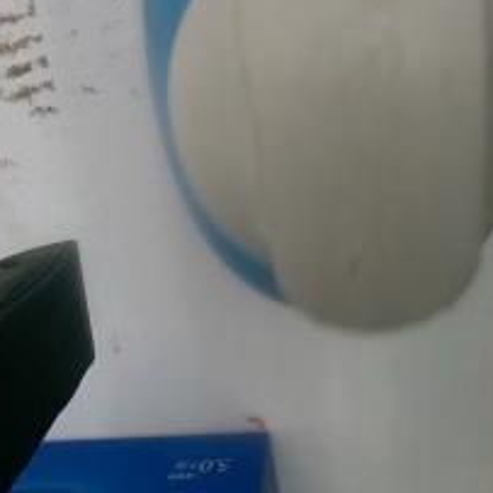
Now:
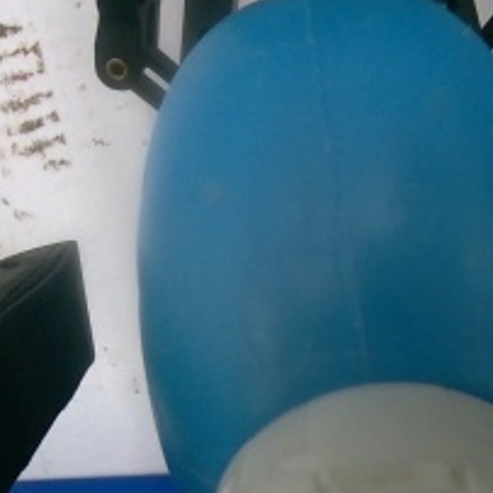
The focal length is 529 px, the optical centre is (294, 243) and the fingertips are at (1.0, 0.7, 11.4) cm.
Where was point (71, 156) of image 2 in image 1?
[59, 103]
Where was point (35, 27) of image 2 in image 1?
out of view
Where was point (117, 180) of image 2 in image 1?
[106, 131]
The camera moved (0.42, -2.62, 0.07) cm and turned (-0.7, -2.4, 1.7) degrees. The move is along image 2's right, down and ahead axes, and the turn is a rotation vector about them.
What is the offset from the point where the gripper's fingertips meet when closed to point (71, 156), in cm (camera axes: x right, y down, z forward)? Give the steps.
In image 1: (59, 103)
Lens distortion: small
Without the rotation = (59, 103) rotated by (0.7, 2.4, -1.7) degrees = (80, 105)
Parallax in y = 105 - 156 = -51 px
Pixels from centre = 105 - 243 = -138 px
Depth = (focal length × move down - pixels from centre × move ahead) / parallax = (529 × (-2.62) - (-138) × 0.07) / (-51) = (-1385.98 - (-9.66)) / (-51) = -1376.32 / (-51) = 27.0 cm
Right of the camera = (x - centre x) × depth / focal length = (71 - 294) × 27.0 / 529 = -11.4 cm
Down from the camera = (y - centre y) × depth / focal length = (156 - 243) × 27.0 / 529 = -4.4 cm
From the fingertips = (right, down, depth) - fingertips = (-11.4, -4.4, 27.0) - (1.0, 0.7, 11.4) = (-12.4, -5.1, 15.6) cm
Is that point where the fingertips would close? no
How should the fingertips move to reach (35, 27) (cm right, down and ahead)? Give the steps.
In image 1: out of view, so can't triangulate
Depth ≈ 25.0 cm
Right of the camera ≈ -12.4 cm
Down from the camera ≈ -10.3 cm
From the fingertips = (right, down, depth) - fingertips = (-12.4, -10.3, 25.0) - (1.0, 0.7, 11.4) = (-13.4, -11.0, 13.6) cm
Is that point where the fingertips would close? no
